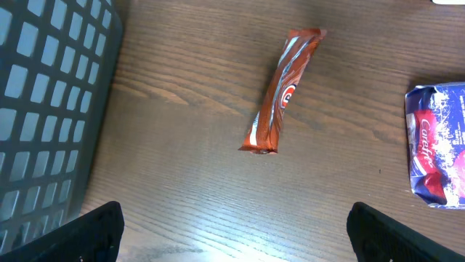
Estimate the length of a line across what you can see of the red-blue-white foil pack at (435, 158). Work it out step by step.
Physical size: about 14.0 cm
Edges: (435, 85), (435, 207)
Size in the image = 207 - 85 = 122 px
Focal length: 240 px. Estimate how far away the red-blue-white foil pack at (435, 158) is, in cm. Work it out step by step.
Depth = focal length * physical size / size in the image = 240 * 14.0 / 122 = 27.5 cm
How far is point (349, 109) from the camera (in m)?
0.302
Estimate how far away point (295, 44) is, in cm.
29.4
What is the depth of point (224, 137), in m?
0.318
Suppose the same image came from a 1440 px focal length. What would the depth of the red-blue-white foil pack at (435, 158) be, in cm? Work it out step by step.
Depth = focal length * physical size / size in the image = 1440 * 14.0 / 122 = 165.2 cm
